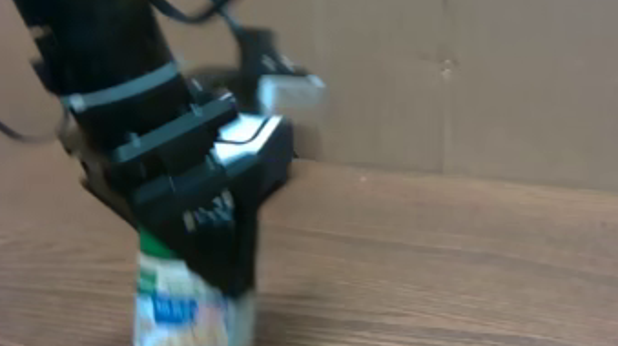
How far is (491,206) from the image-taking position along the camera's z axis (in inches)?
22.04

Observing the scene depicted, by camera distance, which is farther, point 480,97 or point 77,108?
point 480,97

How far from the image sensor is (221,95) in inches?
11.84

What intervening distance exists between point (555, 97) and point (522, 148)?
0.061m

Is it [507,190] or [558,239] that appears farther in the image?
[507,190]

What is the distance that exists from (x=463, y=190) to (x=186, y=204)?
39.4 cm

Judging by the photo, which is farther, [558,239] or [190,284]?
[558,239]

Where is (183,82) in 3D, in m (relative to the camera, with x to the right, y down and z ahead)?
(-0.059, -0.043, 0.288)

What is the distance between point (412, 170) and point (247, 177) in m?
0.403

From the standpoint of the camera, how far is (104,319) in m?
0.441

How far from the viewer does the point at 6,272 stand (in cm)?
51.5

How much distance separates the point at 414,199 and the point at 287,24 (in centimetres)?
24.2

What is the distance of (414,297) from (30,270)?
1.076 feet

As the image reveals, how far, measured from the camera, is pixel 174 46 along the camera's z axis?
0.750 metres

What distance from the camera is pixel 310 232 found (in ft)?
1.773

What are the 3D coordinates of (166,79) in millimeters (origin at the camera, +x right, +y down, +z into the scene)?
(-65, -43, 279)

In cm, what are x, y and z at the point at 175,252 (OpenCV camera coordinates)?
(-6.1, 3.7, 27.8)

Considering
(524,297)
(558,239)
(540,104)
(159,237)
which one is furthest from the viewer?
(540,104)

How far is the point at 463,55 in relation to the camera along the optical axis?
0.590 metres

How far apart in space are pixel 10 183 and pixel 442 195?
499mm

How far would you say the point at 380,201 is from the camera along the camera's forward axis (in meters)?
0.591

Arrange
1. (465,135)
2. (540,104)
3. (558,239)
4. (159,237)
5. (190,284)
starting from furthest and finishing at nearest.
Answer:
(465,135)
(540,104)
(558,239)
(190,284)
(159,237)

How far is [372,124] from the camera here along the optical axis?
662mm
